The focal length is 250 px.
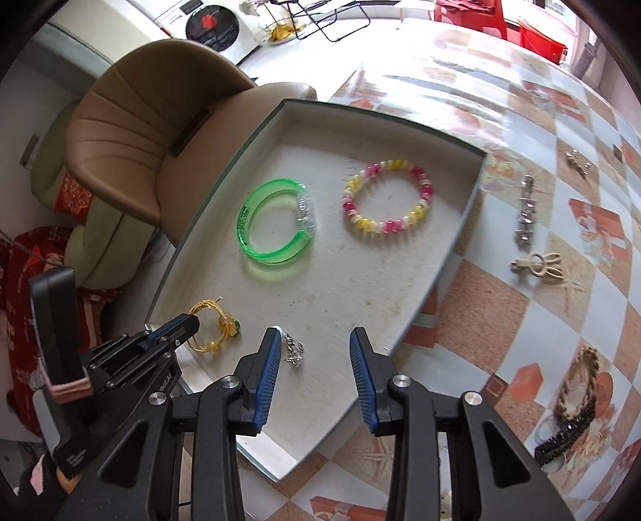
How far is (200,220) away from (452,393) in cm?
26.5

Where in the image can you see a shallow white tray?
(477, 180)

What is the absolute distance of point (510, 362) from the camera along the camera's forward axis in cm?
12.7

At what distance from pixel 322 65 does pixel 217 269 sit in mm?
1521

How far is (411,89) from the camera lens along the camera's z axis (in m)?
0.203

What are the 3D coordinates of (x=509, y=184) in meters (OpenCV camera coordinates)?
(0.167, -0.076, 0.151)

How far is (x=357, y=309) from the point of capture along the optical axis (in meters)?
0.176

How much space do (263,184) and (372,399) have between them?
0.200 meters

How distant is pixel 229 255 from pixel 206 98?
64.7 cm

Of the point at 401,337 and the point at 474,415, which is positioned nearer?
the point at 474,415

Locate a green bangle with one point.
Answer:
[277,257]

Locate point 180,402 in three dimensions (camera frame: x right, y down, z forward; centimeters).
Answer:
(-4.8, 4.6, 7.0)

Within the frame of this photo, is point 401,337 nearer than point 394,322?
Yes

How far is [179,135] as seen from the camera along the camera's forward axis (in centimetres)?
59.3

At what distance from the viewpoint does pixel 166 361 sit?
13.9 cm

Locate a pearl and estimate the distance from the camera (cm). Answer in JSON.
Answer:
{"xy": [293, 349], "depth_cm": 18.4}

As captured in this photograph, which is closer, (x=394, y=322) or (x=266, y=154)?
(x=394, y=322)

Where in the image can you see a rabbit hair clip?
[539, 267]

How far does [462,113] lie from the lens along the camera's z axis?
0.580 ft

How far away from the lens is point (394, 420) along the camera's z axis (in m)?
0.064

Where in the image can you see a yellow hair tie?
[212, 325]

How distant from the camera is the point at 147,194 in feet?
1.780
